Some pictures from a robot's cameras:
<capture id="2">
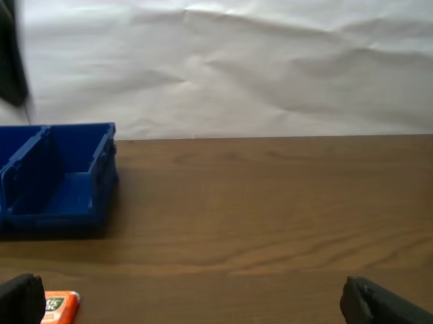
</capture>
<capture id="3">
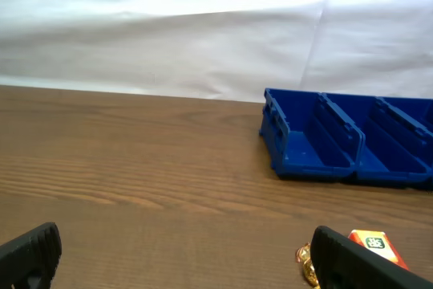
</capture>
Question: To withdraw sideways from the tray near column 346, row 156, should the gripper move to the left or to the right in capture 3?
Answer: left

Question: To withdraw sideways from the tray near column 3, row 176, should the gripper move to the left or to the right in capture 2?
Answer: right

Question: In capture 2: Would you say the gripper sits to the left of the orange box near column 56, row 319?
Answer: no

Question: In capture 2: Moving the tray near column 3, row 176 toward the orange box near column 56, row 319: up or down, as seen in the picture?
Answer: down

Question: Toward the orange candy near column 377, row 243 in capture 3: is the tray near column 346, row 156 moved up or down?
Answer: down

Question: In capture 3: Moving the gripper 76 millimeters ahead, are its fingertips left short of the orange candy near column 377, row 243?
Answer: yes

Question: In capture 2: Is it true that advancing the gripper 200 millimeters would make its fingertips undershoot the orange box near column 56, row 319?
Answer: no

